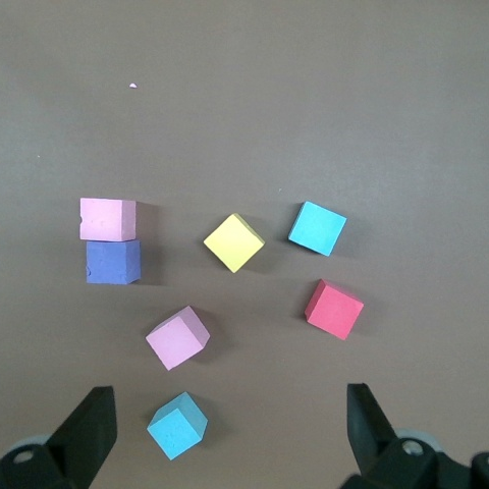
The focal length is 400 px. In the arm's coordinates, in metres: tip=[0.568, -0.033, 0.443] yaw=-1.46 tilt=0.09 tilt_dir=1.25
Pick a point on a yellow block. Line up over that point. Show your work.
Yellow block: pixel (233, 241)
Where the gripper would land: (272, 261)
Error right in the image ≈ -0.050 m
Error up in the image ≈ 0.036 m
Image right, in the arm's axes = (cos(yaw), sin(yaw)) = (cos(-1.46), sin(-1.46)) = (0.111, -0.994)
Image up, in the arm's axes = (-sin(yaw), cos(yaw)) = (0.994, 0.111)
Move = error right × image right + error up × image up = -0.050 × (0.111, -0.994) + 0.036 × (0.994, 0.111) = (0.030, 0.054) m
Target = tip + move = (0.568, -0.033) + (0.030, 0.054) = (0.598, 0.021) m
Length of the move = √(0.030² + 0.054²) = 0.062 m
Lined up before moving (within 0.02 m)? 0.062 ≥ 0.02, so no
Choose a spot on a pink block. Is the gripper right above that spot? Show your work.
Pink block: pixel (181, 335)
Where the gripper would land: (272, 261)
Error right in the image ≈ -0.128 m
Error up in the image ≈ -0.097 m
Image right, in the arm's axes = (cos(yaw), sin(yaw)) = (cos(-1.46), sin(-1.46)) = (0.111, -0.994)
Image up, in the arm's axes = (-sin(yaw), cos(yaw)) = (0.994, 0.111)
Move = error right × image right + error up × image up = -0.128 × (0.111, -0.994) + (-0.097) × (0.994, 0.111) = (-0.111, 0.116) m
Target = tip + move = (0.568, -0.033) + (-0.111, 0.116) = (0.457, 0.083) m
Length of the move = √((-0.111)² + 0.116²) = 0.161 m
Lined up (within 0.02 m)? 0.161 ≥ 0.02, so no
